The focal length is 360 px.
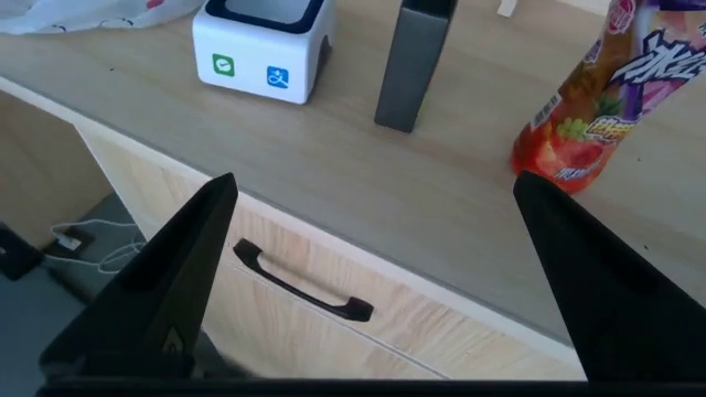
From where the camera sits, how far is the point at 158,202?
0.346 m

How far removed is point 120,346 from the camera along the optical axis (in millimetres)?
64

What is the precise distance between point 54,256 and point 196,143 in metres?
1.344

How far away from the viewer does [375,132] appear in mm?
310

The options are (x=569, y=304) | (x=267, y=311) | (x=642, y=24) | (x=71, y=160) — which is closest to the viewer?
(x=569, y=304)

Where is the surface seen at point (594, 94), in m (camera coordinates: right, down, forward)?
(0.145, -0.064, 0.214)

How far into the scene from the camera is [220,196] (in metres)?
0.108

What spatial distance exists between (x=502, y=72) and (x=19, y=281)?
1564 mm

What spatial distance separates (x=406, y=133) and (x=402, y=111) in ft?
0.083

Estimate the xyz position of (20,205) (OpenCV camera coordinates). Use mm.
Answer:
(-990, 11, 1094)

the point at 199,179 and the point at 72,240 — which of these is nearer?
the point at 199,179

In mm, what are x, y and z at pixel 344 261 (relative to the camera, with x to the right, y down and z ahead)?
(-4, 44, 266)

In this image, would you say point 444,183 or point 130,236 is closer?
point 444,183

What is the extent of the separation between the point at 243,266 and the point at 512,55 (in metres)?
0.371

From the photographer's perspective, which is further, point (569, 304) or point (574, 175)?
point (574, 175)

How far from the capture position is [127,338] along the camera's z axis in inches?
2.56

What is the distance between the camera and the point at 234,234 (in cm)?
32.4

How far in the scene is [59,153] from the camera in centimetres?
111.4

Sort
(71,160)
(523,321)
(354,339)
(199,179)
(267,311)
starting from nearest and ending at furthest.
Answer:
(523,321) → (199,179) → (354,339) → (267,311) → (71,160)

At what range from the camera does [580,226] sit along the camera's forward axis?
9.4cm

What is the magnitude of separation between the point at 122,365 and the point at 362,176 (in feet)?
0.753

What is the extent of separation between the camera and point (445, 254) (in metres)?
0.249

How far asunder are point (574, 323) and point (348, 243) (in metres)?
0.166
